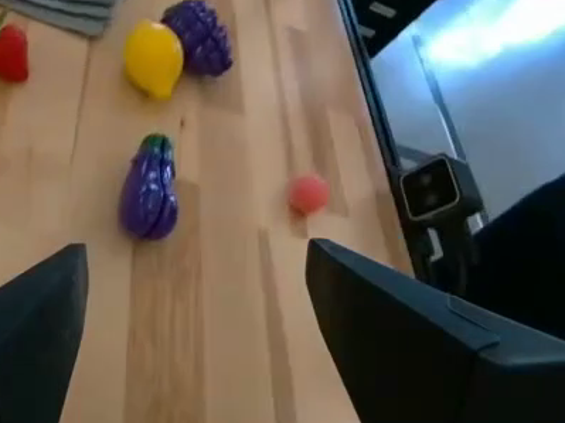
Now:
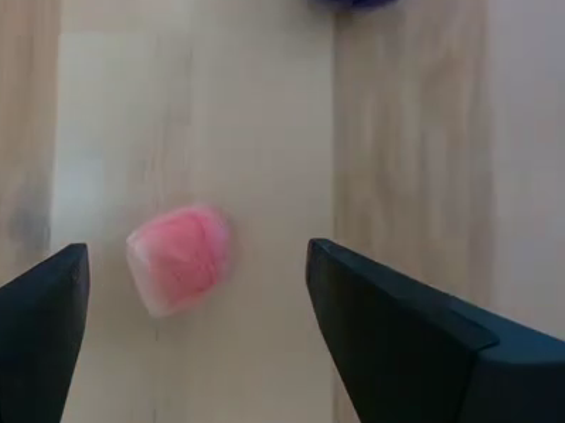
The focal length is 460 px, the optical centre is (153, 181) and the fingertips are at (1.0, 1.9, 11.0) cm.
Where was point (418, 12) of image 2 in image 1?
[172, 246]
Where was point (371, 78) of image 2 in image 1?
[149, 278]
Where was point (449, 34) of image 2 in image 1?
[185, 259]
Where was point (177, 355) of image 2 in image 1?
out of view
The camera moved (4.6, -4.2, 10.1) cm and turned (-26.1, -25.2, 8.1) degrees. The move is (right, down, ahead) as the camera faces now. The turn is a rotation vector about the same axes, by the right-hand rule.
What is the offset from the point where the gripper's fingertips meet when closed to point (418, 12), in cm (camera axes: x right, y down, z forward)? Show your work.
In image 1: (172, 246)
Lens distortion: small, but the point shifts too little to triangulate reliably
Depth ≈ 14.1 cm
Right of the camera = (x - centre x) * depth / focal length = (418 - 153) * 14.1 / 460 = 8.1 cm
Down from the camera = (y - centre y) * depth / focal length = (12 - 181) * 14.1 / 460 = -5.2 cm
Offset = (right, down, depth) - fingertips = (8.1, -5.2, 14.1) - (1.0, 1.9, 11.0) = (7.1, -7.1, 3.1) cm
Is that point where the fingertips would close? no
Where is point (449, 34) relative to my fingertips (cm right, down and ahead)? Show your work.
In image 1: (185, 259)
Lens distortion: small, but the point shifts too little to triangulate reliably
Depth ≈ 13.9 cm
Right of the camera ≈ 9.1 cm
Down from the camera ≈ -4.5 cm
Offset = (right, down, depth) - fingertips = (9.1, -4.5, 13.9) - (1.0, 1.9, 11.0) = (8.1, -6.4, 2.9) cm
Is that point where the fingertips would close? no
